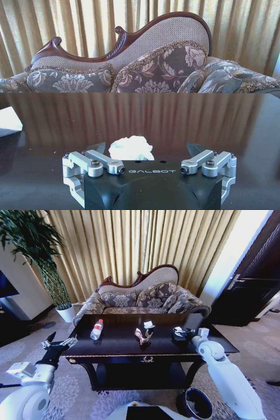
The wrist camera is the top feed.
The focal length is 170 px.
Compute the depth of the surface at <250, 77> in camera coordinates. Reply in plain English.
Approximately 876 mm.
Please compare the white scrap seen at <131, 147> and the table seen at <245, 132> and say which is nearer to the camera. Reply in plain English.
The closer one is the white scrap.
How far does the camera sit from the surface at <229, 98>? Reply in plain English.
About 408 mm.
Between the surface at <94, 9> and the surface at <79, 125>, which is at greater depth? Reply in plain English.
Looks like the surface at <94, 9>.
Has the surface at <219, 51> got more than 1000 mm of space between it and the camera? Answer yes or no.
Yes
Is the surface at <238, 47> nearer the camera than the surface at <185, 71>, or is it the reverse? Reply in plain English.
Going with the surface at <185, 71>.
